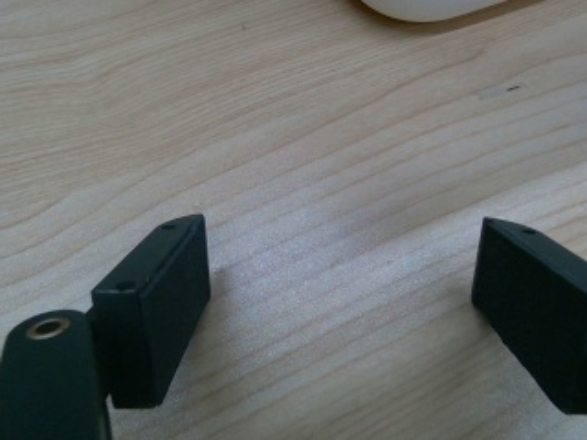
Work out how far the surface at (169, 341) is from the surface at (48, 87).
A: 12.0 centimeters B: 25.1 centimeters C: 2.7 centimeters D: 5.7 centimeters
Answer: A
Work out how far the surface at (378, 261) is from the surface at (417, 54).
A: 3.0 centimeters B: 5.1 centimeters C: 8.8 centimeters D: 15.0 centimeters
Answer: C
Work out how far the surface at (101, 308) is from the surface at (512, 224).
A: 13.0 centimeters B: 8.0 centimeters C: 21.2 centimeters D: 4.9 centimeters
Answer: B
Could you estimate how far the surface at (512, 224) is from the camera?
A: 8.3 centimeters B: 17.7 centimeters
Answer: A
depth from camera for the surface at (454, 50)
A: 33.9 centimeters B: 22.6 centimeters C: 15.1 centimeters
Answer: C
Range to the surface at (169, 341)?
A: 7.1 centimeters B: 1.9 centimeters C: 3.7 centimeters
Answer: A
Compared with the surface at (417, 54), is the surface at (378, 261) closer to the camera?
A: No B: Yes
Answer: B
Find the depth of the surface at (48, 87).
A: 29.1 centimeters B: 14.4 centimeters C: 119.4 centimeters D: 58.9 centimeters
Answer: B
